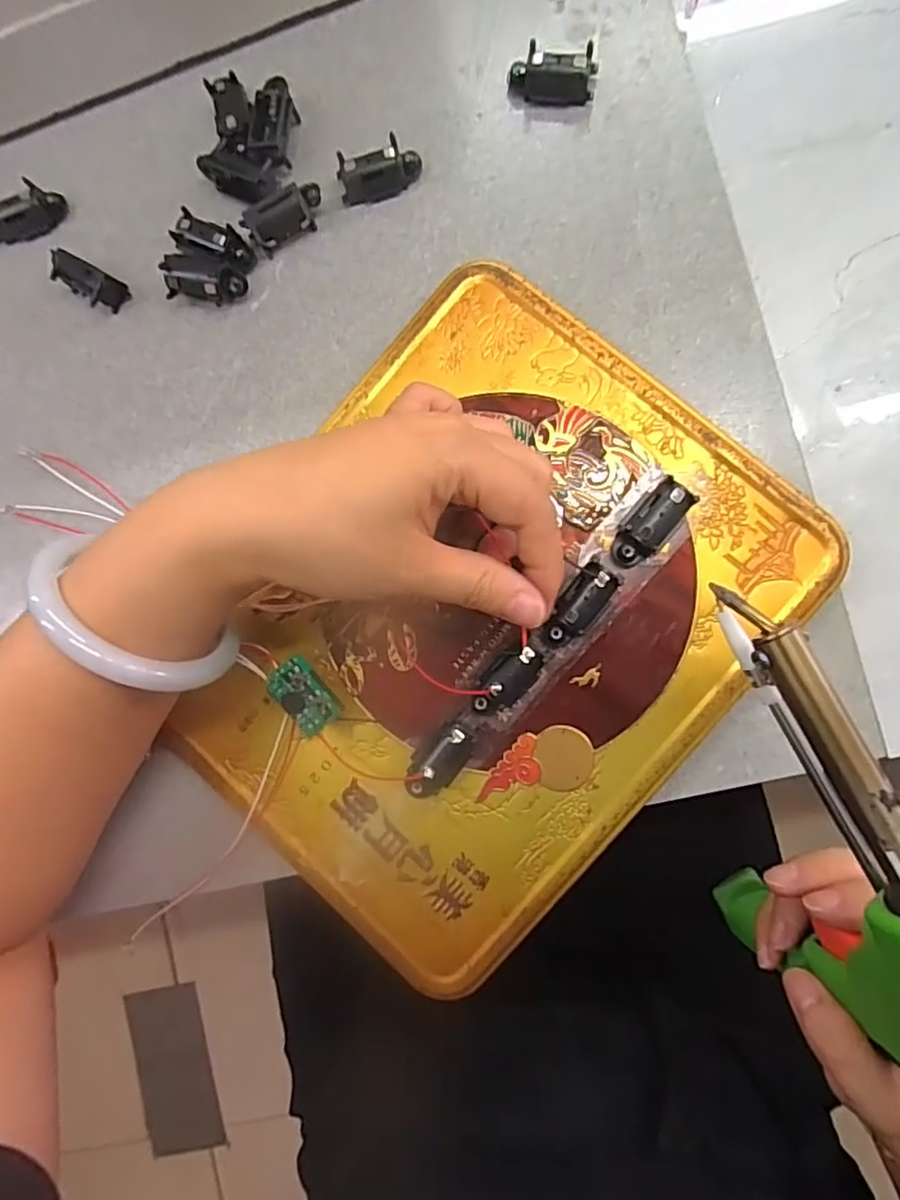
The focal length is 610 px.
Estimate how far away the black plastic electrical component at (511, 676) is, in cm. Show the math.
Opposite edges: (536, 651), (475, 711)
Real size ≈ 3.2 cm
Size in pixels = √((536 - 475)² + (711 - 651)²) = 86 px
Depth = focal length · real size / size in pixels = 610 · 3.2 / 86 = 22.7 cm
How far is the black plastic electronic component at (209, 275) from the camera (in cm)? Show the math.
Opposite edges: (159, 269), (248, 283)
Real size ≈ 3.9 cm
Size in pixels = √((248 - 159)² + (283 - 269)²) = 90 px
Depth = focal length · real size / size in pixels = 610 · 3.9 / 90 = 26.4 cm
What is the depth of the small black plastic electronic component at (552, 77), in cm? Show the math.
Opposite edges: (508, 72), (597, 72)
Real size ≈ 3.7 cm
Size in pixels = 597 - 508 = 89 px
Depth = focal length · real size / size in pixels = 610 · 3.7 / 89 = 25.4 cm
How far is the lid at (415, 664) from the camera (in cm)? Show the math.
Opposite edges: (683, 400), (280, 854)
Real size ≈ 23.6 cm
Size in pixels = √((683 - 280)² + (854 - 400)²) = 607 px
Depth = focal length · real size / size in pixels = 610 · 23.6 / 607 = 23.7 cm
